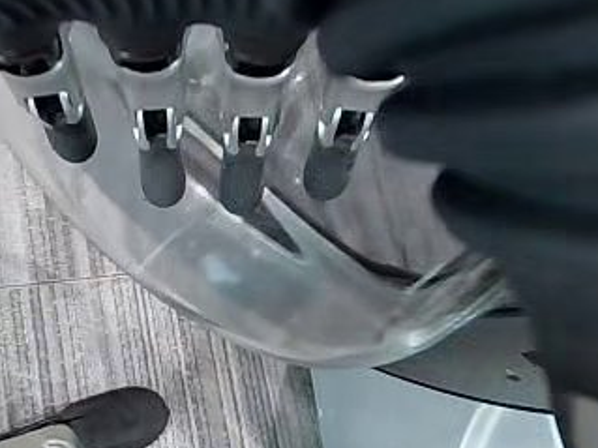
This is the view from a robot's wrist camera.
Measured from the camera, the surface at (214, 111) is 0.186 m away.
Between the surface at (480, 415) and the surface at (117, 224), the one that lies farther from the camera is the surface at (480, 415).
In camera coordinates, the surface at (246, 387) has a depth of 0.598 m.
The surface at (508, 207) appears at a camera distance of 0.065 m.
